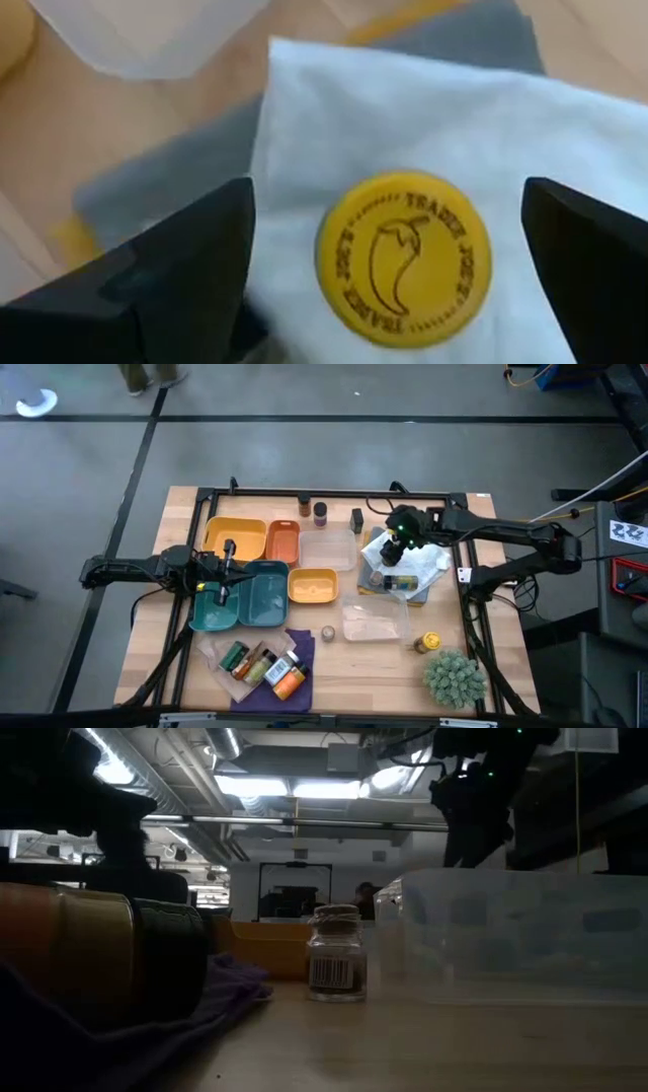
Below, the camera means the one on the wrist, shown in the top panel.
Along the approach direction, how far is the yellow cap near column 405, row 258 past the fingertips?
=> 0.5 in
